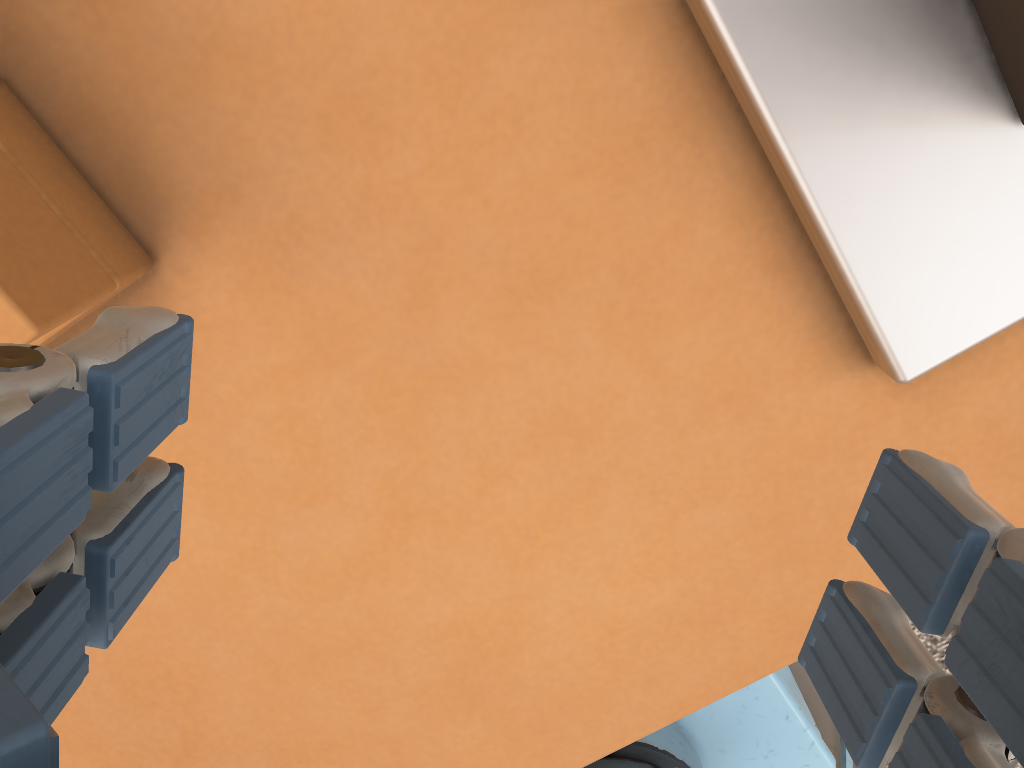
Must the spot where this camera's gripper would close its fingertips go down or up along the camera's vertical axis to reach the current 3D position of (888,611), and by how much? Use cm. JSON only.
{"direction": "down", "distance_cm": 1.9}

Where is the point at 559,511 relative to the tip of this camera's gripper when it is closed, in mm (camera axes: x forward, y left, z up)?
(383, -29, -62)

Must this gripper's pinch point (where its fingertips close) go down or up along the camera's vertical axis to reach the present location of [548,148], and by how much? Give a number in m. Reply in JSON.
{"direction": "up", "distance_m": 0.151}

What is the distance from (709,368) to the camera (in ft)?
1.623

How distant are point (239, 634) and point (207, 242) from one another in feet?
0.900

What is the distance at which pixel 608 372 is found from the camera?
0.495 metres

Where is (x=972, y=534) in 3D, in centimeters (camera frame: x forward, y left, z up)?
(11.8, -6.7, -2.2)

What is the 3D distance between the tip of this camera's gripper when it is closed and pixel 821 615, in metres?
0.061

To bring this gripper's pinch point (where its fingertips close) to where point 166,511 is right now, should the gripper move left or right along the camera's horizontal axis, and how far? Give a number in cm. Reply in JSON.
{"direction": "left", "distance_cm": 6.1}

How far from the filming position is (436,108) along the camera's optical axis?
17.24 inches

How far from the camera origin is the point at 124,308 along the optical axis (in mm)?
128

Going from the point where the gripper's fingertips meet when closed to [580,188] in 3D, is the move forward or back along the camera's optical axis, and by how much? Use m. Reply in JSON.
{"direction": "forward", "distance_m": 0.307}

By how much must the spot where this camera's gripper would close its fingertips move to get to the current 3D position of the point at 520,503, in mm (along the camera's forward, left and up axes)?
(380, -4, -57)

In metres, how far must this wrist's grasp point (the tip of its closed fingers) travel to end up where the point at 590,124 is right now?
0.339

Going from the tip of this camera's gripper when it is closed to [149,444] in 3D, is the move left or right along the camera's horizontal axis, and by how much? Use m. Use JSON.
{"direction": "left", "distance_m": 0.057}

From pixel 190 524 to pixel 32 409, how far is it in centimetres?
47.0

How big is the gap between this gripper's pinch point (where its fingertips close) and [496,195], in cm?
33.3

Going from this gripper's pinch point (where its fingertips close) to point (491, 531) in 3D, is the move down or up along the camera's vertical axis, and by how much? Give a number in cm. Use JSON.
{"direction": "down", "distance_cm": 7.6}

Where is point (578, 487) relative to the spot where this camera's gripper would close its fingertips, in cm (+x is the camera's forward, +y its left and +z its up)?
(37.6, -4.1, -4.6)

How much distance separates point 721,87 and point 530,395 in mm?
205
